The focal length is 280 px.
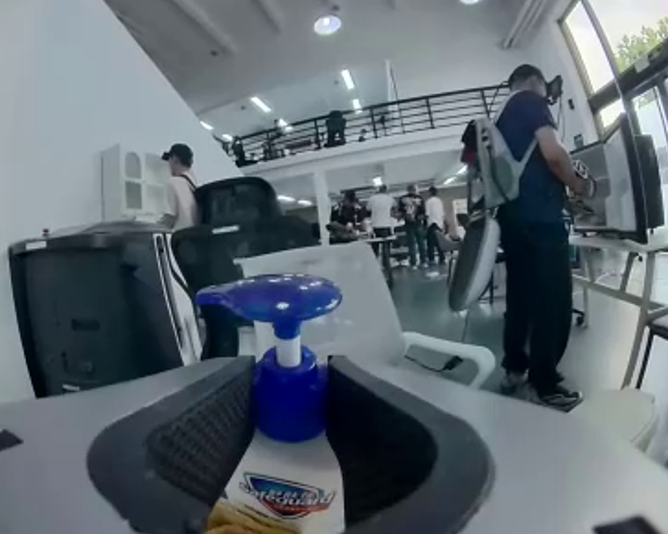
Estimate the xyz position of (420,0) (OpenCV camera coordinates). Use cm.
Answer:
(197.3, -518.4, 406.6)

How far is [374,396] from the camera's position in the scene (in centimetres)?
8.6

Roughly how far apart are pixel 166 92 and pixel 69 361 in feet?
10.416

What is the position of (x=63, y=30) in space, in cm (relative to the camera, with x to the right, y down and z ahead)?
(-221.9, -192.3, 113.4)

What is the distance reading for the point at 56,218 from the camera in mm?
1414

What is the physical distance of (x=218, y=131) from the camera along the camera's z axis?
6256 millimetres

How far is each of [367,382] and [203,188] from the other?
89.8 cm

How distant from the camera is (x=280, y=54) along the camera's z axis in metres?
4.895

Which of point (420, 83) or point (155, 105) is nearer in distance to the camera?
point (155, 105)

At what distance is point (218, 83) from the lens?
5173 millimetres

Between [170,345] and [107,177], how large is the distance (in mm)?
1808

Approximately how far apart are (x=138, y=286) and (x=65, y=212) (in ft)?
4.832

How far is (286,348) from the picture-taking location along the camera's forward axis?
0.335ft

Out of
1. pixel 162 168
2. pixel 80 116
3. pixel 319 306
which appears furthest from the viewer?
pixel 162 168

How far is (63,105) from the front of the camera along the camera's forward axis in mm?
1337

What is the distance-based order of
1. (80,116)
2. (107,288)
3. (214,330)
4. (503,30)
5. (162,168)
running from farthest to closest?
(503,30)
(162,168)
(80,116)
(214,330)
(107,288)

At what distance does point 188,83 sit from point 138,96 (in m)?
4.157

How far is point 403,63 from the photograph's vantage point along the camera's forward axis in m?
4.938

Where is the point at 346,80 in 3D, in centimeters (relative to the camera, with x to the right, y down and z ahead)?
(40.7, -418.5, 547.4)

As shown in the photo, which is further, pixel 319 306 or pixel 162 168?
pixel 162 168

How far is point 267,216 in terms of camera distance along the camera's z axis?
0.870 metres

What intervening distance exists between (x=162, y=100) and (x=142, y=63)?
0.489 m

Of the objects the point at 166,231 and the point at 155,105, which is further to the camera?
the point at 155,105
